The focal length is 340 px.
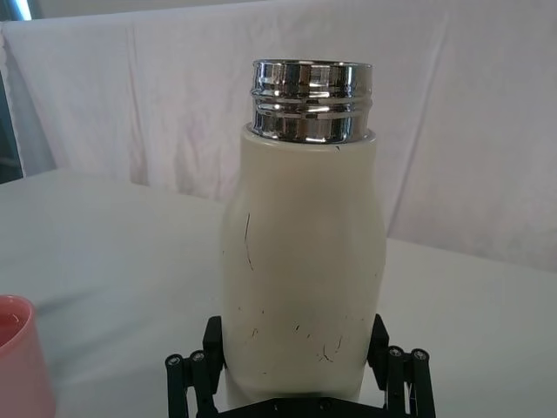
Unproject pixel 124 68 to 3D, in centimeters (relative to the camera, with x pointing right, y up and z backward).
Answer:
(-30.8, 28.6, -66.5)

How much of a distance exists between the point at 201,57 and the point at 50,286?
0.420 meters

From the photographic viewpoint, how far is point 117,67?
672mm

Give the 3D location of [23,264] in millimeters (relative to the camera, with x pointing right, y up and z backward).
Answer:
(-315, -61, -414)

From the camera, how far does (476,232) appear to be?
0.477m

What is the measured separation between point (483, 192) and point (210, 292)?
374 millimetres

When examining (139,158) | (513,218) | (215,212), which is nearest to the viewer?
(513,218)

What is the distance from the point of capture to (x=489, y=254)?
48.0 cm

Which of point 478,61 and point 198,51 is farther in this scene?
point 198,51

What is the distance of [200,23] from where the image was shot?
56.0cm

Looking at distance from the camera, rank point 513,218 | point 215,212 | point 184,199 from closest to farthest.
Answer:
point 513,218
point 215,212
point 184,199

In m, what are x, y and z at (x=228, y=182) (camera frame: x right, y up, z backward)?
(-0.100, 0.060, -0.647)

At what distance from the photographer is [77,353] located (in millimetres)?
286

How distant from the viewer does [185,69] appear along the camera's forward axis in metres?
0.601

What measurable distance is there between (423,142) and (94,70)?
2.153 ft

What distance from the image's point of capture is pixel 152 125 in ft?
2.242

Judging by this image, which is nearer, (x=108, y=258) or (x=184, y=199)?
(x=108, y=258)

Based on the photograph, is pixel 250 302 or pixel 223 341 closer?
pixel 250 302

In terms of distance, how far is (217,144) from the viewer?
628 millimetres

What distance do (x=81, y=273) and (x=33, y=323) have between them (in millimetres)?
205

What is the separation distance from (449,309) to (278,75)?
0.320 metres

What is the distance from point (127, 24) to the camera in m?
0.630

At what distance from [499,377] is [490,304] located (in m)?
0.098
